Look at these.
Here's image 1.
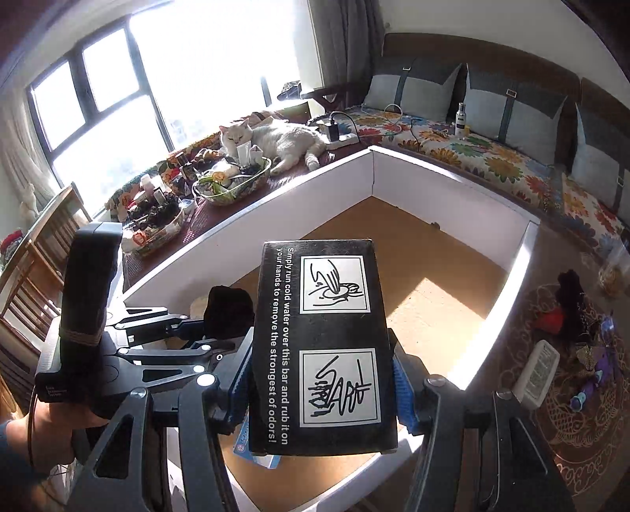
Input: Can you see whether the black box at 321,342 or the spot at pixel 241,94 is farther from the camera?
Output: spot at pixel 241,94
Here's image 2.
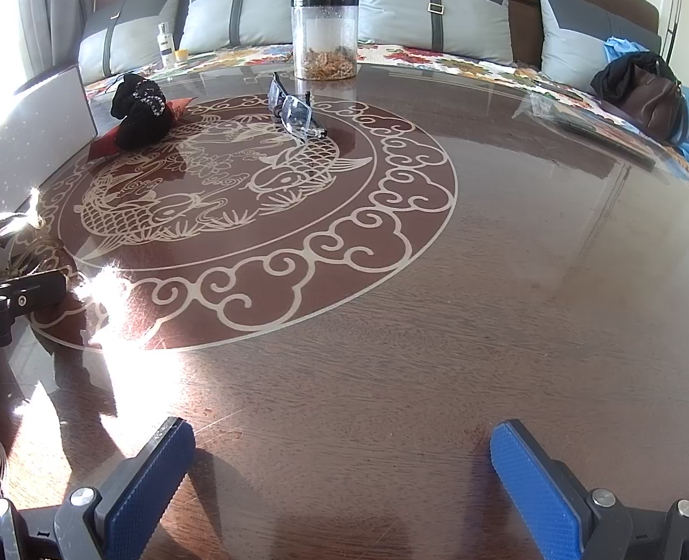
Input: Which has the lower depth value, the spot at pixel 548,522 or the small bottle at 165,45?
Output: spot at pixel 548,522
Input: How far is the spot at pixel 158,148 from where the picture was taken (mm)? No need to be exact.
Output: 266
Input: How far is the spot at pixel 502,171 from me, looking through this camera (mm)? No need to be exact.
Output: 235
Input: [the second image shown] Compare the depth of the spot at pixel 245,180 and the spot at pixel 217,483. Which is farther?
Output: spot at pixel 245,180
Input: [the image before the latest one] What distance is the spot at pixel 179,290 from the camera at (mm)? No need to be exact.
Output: 283
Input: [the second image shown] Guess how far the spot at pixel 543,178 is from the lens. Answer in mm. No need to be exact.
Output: 235
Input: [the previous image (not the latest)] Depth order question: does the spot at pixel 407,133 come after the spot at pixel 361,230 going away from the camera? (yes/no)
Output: Yes.
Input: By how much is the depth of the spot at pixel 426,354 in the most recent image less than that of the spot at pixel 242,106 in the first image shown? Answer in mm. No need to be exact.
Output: 2332
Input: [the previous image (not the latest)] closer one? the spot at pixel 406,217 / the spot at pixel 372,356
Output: spot at pixel 372,356
